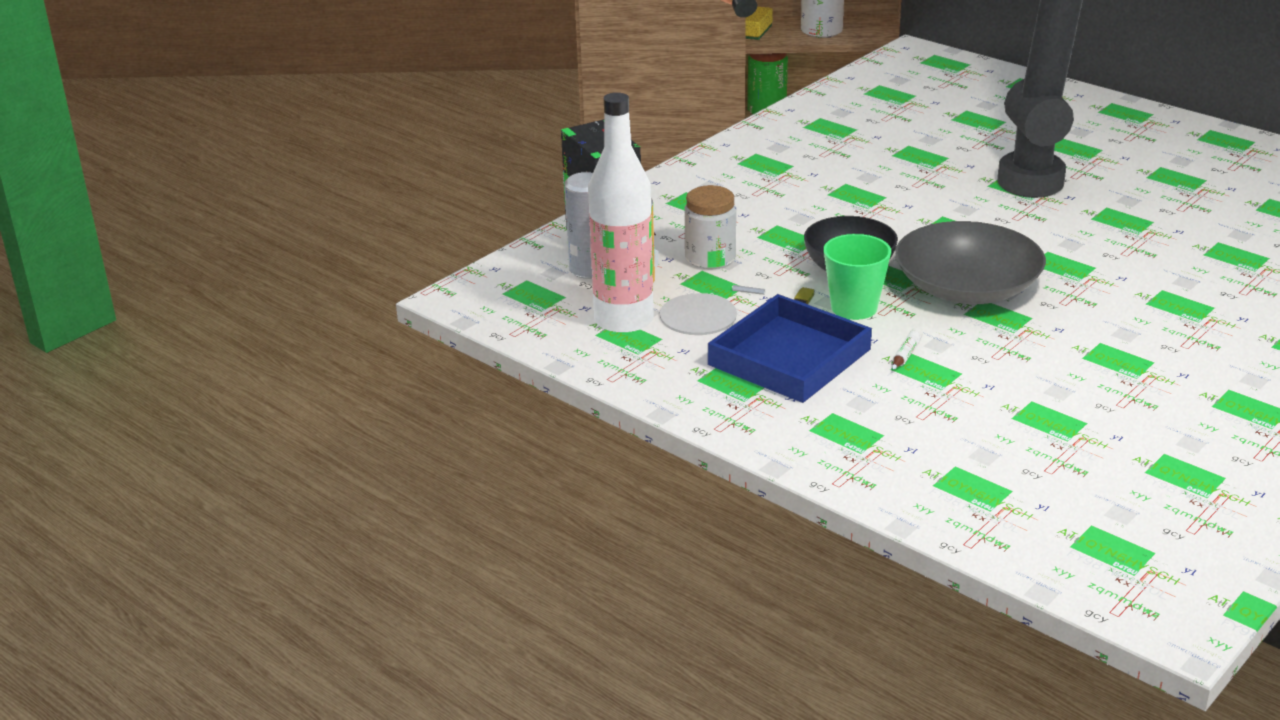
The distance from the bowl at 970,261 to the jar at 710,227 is 35 cm.
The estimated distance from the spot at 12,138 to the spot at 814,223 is 215 cm.
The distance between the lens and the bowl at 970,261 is 219 cm.
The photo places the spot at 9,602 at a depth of 311 cm.
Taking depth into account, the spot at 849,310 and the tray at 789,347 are 10 cm apart.
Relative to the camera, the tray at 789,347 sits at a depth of 203 cm.
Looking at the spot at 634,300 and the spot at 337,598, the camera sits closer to the spot at 634,300.
